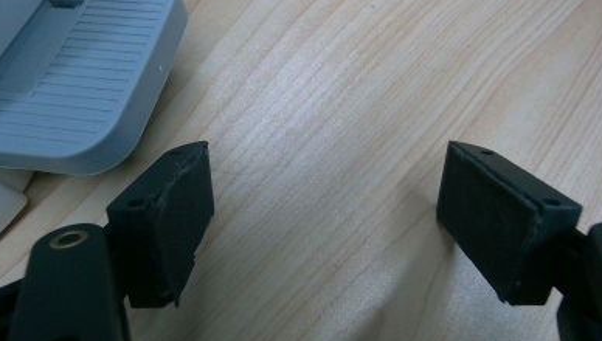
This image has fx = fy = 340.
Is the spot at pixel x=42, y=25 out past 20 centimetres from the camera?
No.
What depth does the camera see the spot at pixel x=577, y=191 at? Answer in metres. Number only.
0.108
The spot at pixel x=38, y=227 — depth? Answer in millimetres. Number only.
99
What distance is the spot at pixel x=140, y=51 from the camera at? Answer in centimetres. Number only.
8.9
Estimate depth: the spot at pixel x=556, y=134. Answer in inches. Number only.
4.6
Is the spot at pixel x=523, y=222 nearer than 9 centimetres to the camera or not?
Yes.
